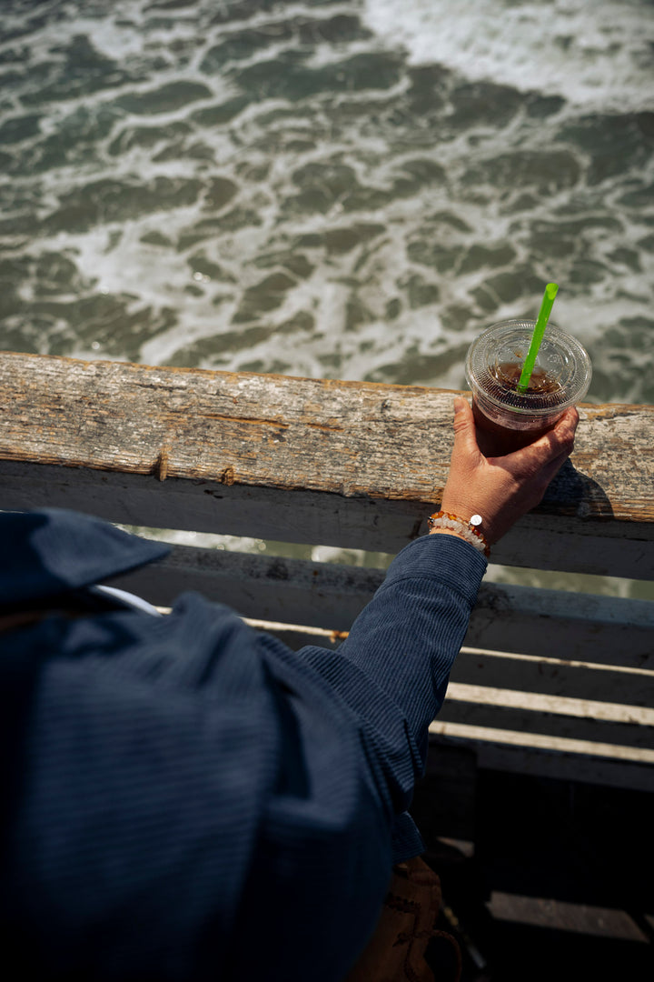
Is the iced coffee drink more than 2 inches wide, edge to edge?
A. No
B. Yes
B
Could you tell me the width of the green plastic straw?
0.3 inches
What depth would a depth sensor at the camera report for the iced coffee drink?
A. 48.0 inches
B. 22.1 inches
B
